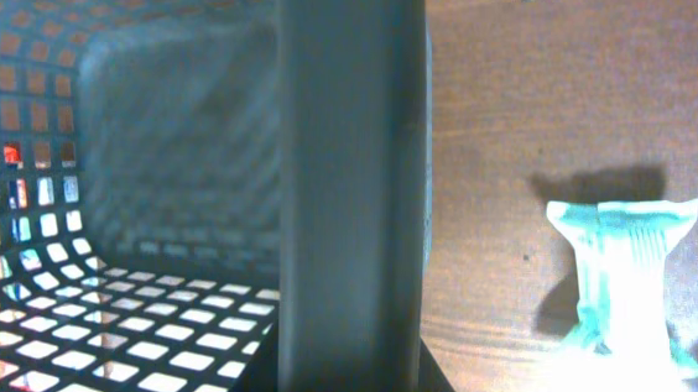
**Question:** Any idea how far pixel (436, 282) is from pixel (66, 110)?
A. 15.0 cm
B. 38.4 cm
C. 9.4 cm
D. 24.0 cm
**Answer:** B

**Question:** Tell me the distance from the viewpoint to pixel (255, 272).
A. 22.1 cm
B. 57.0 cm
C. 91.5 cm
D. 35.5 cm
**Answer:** D

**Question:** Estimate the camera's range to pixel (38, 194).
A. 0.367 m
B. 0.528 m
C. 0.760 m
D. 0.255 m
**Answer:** A

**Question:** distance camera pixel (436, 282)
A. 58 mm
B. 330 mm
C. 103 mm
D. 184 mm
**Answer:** B

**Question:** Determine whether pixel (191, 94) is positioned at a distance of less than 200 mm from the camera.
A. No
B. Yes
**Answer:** A

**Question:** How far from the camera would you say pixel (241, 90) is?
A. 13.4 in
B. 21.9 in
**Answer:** A

